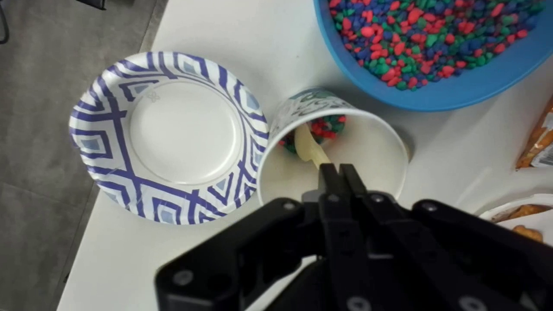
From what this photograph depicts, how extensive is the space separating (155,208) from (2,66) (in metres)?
1.24

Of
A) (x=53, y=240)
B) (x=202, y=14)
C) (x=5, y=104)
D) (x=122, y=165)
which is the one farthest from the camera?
(x=53, y=240)

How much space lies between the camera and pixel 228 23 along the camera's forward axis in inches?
10.13

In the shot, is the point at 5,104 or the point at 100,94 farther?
the point at 5,104

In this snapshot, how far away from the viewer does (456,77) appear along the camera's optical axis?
0.24 m

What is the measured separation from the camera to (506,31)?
218 millimetres

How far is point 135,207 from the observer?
27.5cm

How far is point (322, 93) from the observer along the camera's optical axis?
0.25 m

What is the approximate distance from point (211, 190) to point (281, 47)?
0.459 ft

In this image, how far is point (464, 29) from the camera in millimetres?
231

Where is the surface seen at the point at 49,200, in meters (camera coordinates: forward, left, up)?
(1.314, 0.954, -0.180)

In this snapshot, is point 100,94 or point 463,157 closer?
point 100,94

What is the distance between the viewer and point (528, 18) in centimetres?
21.7

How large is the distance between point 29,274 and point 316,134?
1.77 metres

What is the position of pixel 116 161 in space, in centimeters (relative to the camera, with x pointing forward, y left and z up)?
(27.1, 13.9, -0.4)

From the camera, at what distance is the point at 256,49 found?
0.27m

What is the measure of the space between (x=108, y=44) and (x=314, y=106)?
3.574 ft
